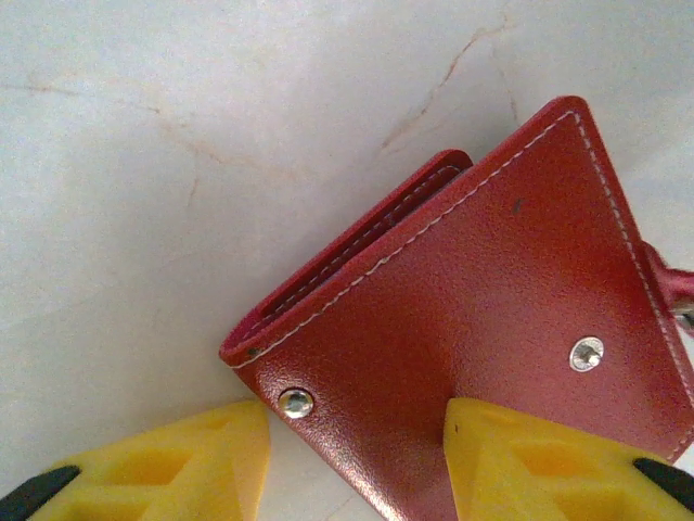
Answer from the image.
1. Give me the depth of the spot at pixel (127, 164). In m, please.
Approx. 0.075 m.
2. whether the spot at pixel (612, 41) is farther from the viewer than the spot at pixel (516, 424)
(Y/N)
Y.
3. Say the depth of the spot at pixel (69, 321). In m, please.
Approx. 0.076 m.
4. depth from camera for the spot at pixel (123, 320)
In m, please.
Approx. 0.079 m.
